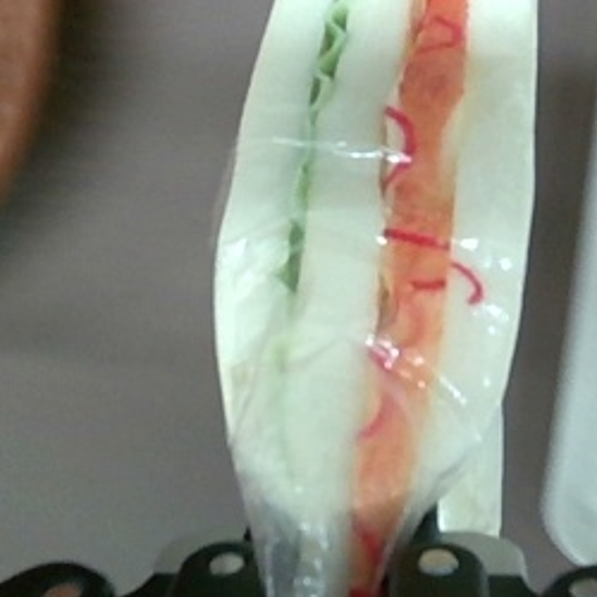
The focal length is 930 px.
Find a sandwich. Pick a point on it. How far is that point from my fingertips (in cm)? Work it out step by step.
Where the fingertips would meet: at (360, 490), depth ≈ 16.3 cm
Sandwich: at (376, 251), depth ≈ 13.9 cm
Forward = object depth − fingertip depth = 13.9 − 16.3 = -2.4 cm
Right of the fingertips ≈ 0.4 cm
Down from the fingertips ≈ -4.4 cm
Straight-line distance = √(forward² + right² + down²) = √((-2.4)² + 0.4² + (-4.4)²) = 5.0 cm
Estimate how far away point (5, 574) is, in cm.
38.5
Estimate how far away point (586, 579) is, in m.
0.111
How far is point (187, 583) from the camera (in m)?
0.113
